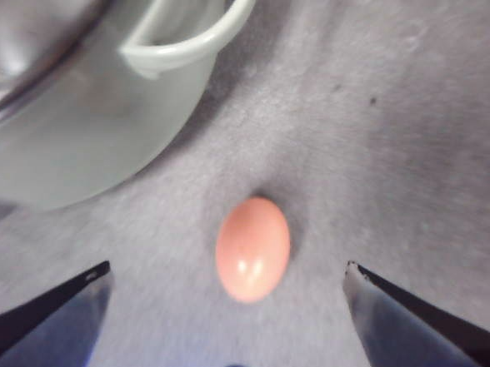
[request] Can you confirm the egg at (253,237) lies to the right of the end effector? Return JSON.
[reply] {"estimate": true}
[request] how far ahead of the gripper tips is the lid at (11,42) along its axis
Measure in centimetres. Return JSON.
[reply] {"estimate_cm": 17.9}
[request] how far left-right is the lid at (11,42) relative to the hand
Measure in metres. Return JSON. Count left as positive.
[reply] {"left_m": 0.157}
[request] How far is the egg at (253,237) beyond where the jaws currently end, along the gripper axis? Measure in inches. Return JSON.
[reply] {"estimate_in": 2.9}
